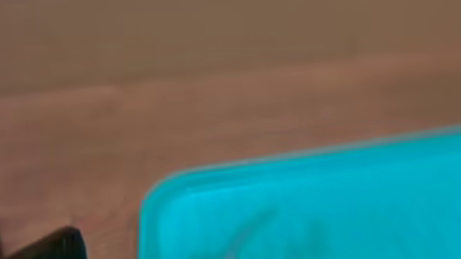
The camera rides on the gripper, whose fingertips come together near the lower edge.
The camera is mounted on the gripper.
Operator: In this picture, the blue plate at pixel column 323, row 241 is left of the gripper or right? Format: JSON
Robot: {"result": "right"}
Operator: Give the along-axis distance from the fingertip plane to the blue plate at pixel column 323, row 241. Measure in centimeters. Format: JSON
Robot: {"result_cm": 20.8}
